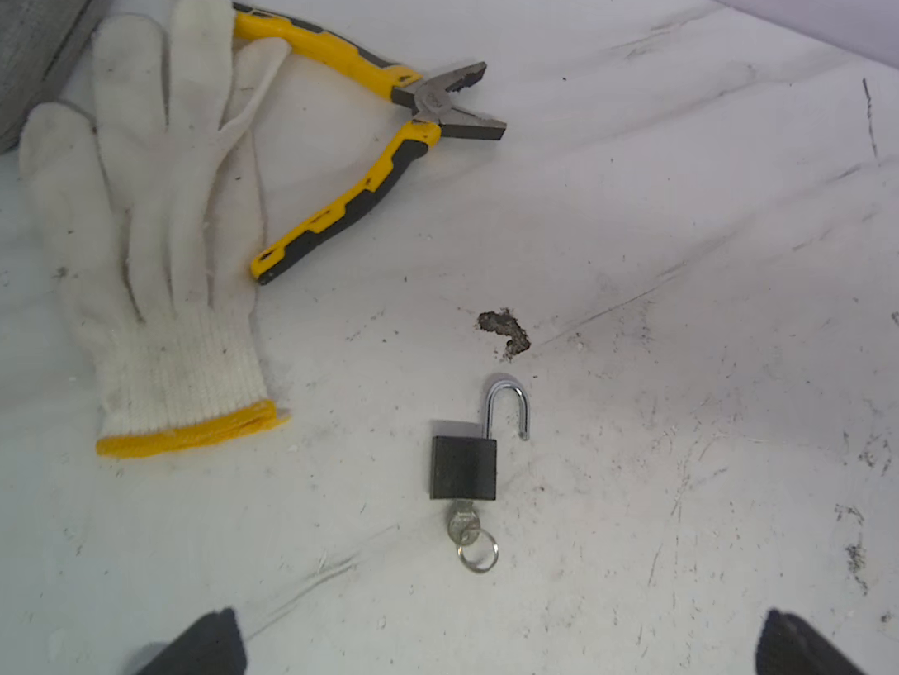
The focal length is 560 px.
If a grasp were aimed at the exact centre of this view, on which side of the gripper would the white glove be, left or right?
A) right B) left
B
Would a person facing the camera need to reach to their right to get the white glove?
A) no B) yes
B
